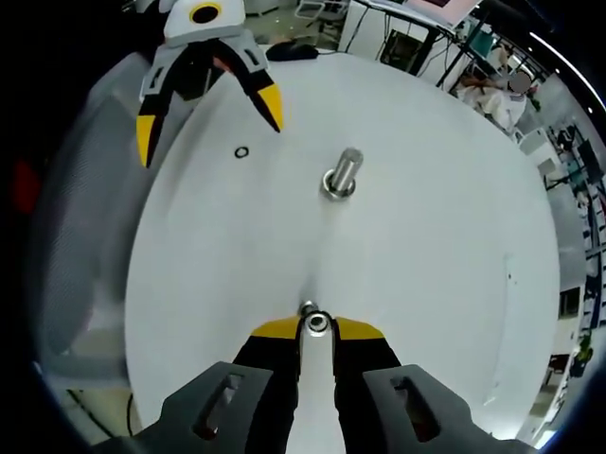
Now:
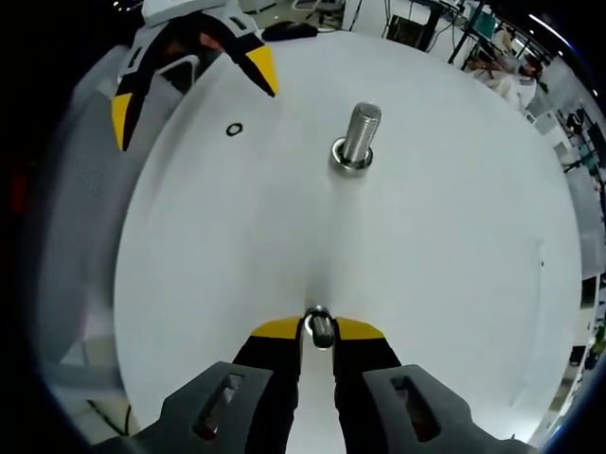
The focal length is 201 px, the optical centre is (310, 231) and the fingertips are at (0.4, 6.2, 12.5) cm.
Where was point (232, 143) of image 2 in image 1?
[238, 165]
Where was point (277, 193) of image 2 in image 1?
[278, 212]
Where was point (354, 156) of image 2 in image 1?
[340, 186]
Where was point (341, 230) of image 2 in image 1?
[328, 244]
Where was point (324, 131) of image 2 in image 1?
[318, 158]
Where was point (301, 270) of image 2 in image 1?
[296, 278]
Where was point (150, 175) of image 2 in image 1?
[163, 186]
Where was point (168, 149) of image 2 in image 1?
[180, 163]
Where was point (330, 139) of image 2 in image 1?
[322, 169]
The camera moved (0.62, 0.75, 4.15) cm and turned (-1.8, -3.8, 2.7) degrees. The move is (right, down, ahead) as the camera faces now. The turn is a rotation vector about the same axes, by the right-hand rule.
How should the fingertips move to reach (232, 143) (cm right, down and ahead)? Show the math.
In image 1: (238, 165)
Lens distortion: too large to triangulate
Depth by eye ≈ 17.2 cm
Right of the camera ≈ -7.6 cm
Down from the camera ≈ -8.6 cm
Offset = (right, down, depth) − fingertips = (-7.6, -8.6, 17.2) − (0.4, 6.2, 12.5) = (-8.0, -14.8, 4.7) cm
Between the fingers? no
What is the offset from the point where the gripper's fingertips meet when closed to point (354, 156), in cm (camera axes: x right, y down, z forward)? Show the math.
In image 1: (340, 186)
Lens distortion: too large to triangulate
Depth by eye ≈ 14.4 cm
Right of the camera ≈ 3.4 cm
Down from the camera ≈ -5.8 cm
Offset = (right, down, depth) − fingertips = (3.4, -5.8, 14.4) − (0.4, 6.2, 12.5) = (3.0, -12.0, 1.9) cm
Between the fingers? no
